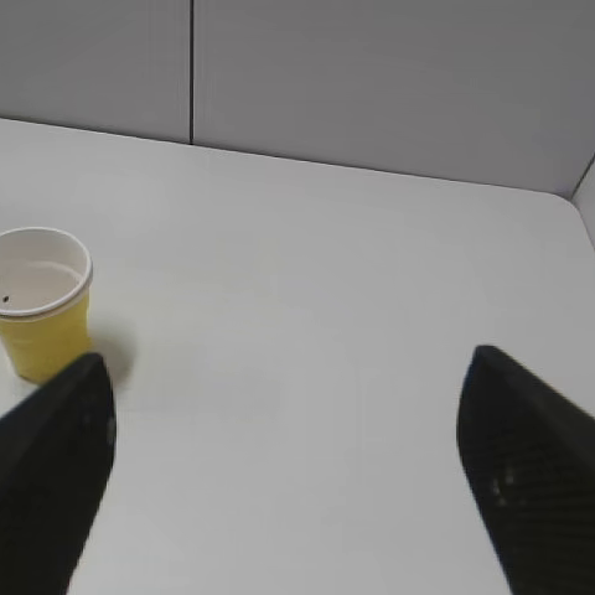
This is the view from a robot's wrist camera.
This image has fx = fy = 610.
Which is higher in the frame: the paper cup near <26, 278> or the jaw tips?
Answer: In the frame, the paper cup near <26, 278> appears higher than the jaw tips.
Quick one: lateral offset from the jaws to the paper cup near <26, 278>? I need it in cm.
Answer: Close to 16.5 centimeters left.
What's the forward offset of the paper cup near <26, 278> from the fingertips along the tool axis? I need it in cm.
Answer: 26.1 centimeters from the fingertips.
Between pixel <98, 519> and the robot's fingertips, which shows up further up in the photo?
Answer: In the photo, the robot's fingertips appear further up.
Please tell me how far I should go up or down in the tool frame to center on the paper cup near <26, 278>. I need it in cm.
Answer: Move the gripper 9.1 centimeters down.
